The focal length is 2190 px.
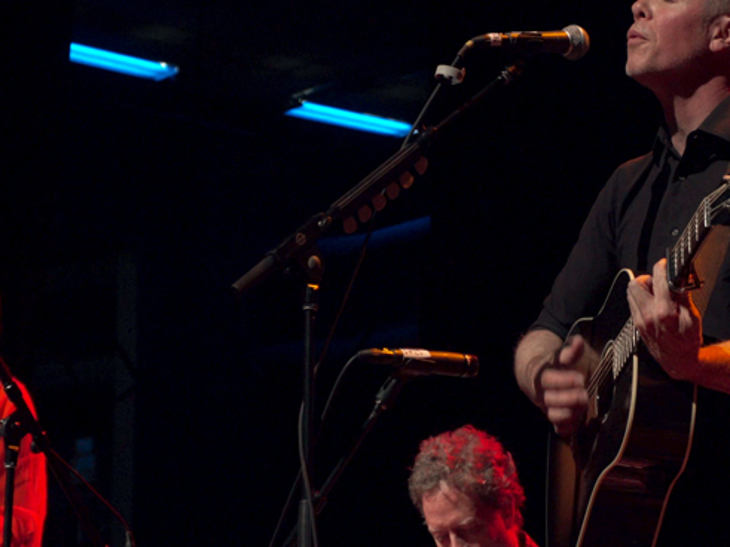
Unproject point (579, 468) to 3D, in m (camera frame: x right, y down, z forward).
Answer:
(0.43, 0.39, 4.36)

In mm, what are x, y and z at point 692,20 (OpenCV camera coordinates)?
(636, -493, 4273)

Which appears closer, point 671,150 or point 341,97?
point 671,150

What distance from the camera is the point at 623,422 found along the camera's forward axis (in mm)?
3733

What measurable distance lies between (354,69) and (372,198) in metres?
9.66

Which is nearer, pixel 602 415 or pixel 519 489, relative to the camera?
pixel 602 415

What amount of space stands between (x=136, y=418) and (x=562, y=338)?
1127 cm

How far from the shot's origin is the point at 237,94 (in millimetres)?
15557

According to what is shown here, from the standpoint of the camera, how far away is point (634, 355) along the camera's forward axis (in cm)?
377

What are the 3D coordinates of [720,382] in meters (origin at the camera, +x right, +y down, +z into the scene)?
(0.56, 0.17, 3.43)

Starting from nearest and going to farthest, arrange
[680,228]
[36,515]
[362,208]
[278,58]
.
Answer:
[680,228] < [362,208] < [36,515] < [278,58]

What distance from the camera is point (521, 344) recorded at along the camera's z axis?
4883 mm

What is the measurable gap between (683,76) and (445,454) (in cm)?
229

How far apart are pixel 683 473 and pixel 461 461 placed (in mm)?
2580

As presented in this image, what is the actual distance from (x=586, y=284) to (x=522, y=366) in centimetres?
25

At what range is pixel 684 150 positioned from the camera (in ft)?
13.9

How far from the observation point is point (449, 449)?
6382 mm

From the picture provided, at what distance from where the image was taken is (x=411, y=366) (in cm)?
470

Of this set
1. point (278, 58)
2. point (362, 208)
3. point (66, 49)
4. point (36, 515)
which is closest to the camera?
point (362, 208)

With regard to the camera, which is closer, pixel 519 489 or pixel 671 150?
pixel 671 150

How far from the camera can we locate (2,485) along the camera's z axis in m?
5.88

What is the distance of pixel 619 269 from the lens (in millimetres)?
4712

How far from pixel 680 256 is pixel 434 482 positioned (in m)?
2.95
